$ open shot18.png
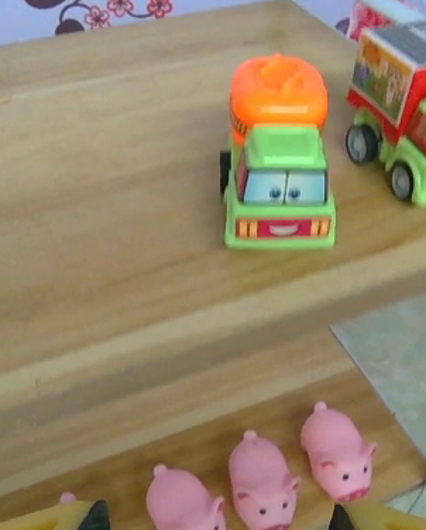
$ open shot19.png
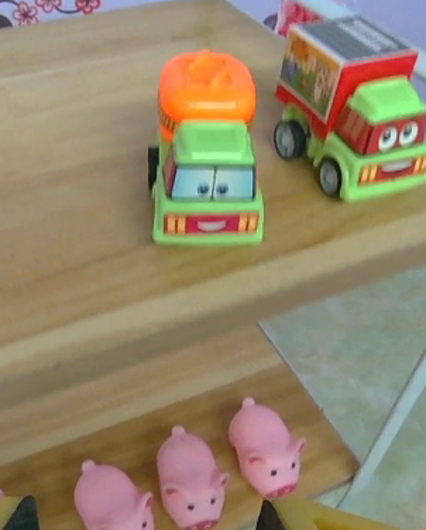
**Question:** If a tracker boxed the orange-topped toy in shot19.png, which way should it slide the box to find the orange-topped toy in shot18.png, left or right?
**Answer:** Right.

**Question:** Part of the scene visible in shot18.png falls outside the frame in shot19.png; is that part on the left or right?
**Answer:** Left.

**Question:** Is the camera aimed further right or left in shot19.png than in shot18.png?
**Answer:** Right.

